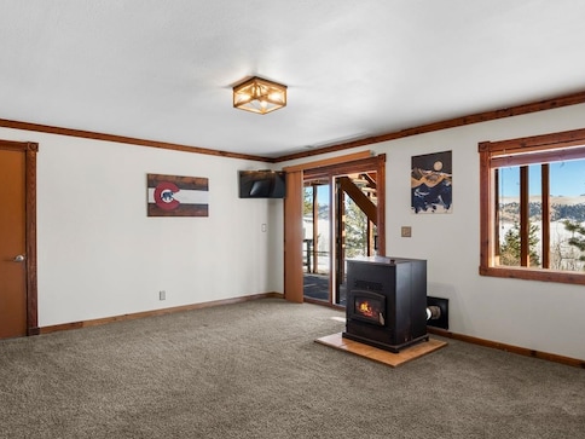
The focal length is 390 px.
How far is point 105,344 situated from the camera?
4.10 metres

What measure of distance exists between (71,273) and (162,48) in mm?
3326

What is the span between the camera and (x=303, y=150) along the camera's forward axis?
247 inches

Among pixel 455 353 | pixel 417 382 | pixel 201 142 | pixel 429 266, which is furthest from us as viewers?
pixel 201 142

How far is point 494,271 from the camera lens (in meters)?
4.17

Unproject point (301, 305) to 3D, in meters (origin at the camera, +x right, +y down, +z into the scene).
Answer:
(0.14, 1.37, 6.16)

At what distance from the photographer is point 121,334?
447 cm

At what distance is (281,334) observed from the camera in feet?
14.9

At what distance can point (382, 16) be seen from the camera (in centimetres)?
229

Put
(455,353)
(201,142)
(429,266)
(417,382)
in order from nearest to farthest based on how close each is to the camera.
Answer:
(417,382) < (455,353) < (429,266) < (201,142)

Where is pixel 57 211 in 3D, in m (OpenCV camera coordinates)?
(-2.86, -0.10, 4.62)

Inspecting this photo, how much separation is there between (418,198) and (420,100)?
1.38 meters

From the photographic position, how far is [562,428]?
2.48 metres

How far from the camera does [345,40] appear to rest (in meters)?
2.57

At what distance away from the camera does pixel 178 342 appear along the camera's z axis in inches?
164

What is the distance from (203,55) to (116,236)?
3221 mm

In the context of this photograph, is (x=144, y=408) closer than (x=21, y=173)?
Yes

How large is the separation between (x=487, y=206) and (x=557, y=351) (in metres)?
1.54

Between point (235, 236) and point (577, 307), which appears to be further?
point (235, 236)

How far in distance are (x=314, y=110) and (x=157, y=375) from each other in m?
2.97

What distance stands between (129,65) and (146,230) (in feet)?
9.55

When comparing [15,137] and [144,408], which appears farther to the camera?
[15,137]

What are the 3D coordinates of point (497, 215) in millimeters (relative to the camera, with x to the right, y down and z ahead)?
(2241, -36, 4346)
